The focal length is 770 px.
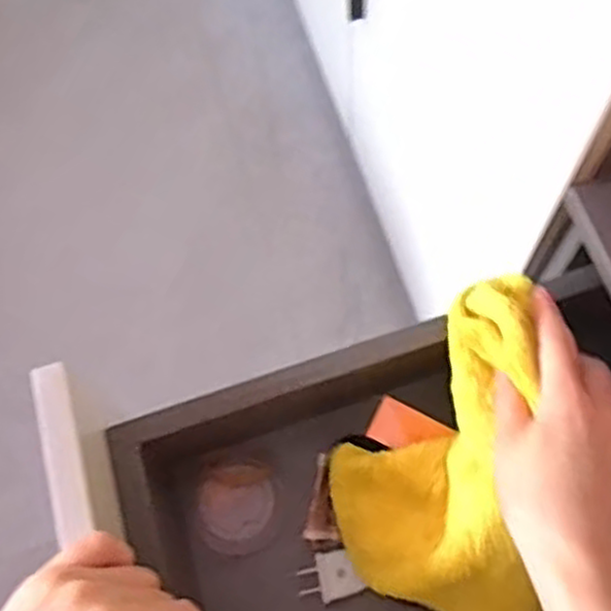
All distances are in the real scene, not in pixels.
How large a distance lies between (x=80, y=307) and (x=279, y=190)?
1.156 feet

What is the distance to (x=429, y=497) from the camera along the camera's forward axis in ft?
1.615

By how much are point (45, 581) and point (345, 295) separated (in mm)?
751

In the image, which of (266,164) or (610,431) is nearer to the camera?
(610,431)

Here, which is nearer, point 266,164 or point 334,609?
point 334,609

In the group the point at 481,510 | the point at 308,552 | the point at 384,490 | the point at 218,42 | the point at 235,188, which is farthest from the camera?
the point at 218,42

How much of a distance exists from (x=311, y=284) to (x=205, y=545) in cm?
60.4

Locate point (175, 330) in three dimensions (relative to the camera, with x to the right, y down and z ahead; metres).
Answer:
(-0.185, 0.033, 1.154)

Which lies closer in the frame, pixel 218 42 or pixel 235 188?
pixel 235 188

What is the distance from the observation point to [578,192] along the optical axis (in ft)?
1.492

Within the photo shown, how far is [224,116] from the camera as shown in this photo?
1324 mm

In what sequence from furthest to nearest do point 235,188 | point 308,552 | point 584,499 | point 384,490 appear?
point 235,188 → point 308,552 → point 384,490 → point 584,499

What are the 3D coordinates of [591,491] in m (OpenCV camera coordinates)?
(0.140, 0.091, 0.374)

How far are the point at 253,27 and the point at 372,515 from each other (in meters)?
1.097

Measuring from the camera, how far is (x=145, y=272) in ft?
4.004

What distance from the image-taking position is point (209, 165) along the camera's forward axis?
1.282 meters

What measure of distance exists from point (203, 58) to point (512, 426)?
112.7cm

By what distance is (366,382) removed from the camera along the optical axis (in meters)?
0.588

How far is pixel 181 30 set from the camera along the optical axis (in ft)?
4.606

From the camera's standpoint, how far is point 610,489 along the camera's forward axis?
0.377 metres

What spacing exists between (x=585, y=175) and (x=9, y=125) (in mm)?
1195

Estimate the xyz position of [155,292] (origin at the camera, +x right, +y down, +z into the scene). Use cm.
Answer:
(-22.4, -2.3, 119.9)

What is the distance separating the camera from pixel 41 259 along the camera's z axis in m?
1.299
